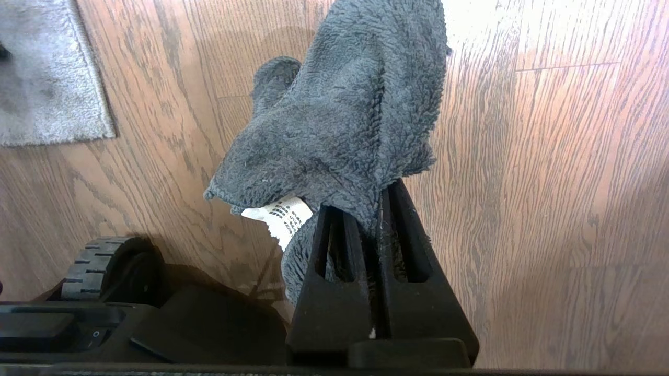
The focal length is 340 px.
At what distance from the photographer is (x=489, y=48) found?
14.85 inches

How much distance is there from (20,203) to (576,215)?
2.580ft

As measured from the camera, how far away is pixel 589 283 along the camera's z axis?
0.498m

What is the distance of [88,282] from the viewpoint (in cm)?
43.4

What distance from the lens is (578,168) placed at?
42.9 centimetres

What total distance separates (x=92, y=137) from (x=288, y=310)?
377 mm

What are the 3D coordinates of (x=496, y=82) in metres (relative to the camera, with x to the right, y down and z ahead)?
(0.188, -0.124, 0.391)

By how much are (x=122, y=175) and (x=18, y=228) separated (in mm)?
204

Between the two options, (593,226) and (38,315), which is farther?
(593,226)

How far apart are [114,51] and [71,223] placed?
26.9 centimetres

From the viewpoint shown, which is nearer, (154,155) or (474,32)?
(474,32)

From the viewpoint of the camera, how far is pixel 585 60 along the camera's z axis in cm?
37.9

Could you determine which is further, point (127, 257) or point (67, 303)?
point (127, 257)

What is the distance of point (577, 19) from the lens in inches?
14.30

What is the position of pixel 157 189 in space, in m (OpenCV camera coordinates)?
(-0.248, 0.001, 0.468)

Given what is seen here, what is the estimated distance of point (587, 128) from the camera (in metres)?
0.408

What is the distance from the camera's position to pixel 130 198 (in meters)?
0.475

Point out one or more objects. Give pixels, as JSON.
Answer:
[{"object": "cloth", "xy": [345, 115]}]
